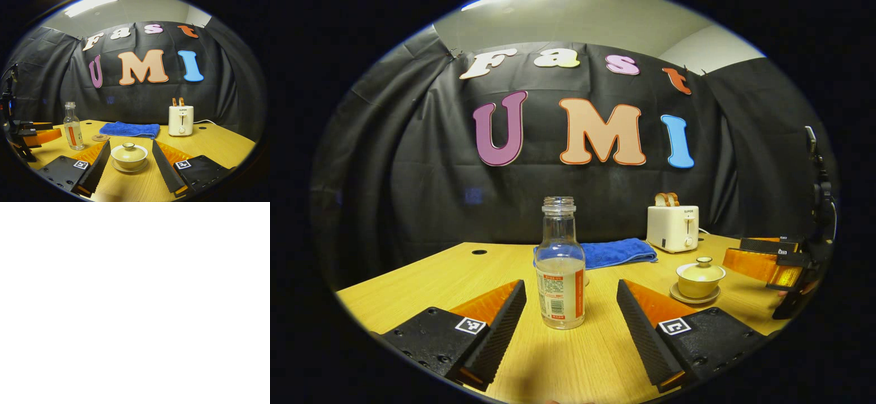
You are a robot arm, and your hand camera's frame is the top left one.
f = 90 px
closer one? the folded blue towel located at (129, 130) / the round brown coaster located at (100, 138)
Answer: the round brown coaster
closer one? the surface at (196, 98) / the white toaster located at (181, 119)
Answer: the white toaster located at (181, 119)
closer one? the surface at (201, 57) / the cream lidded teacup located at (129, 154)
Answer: the cream lidded teacup located at (129, 154)
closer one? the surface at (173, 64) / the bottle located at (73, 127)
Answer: the bottle located at (73, 127)
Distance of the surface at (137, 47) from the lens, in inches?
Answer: 28 in
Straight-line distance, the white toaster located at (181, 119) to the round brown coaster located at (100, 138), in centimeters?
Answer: 42 cm
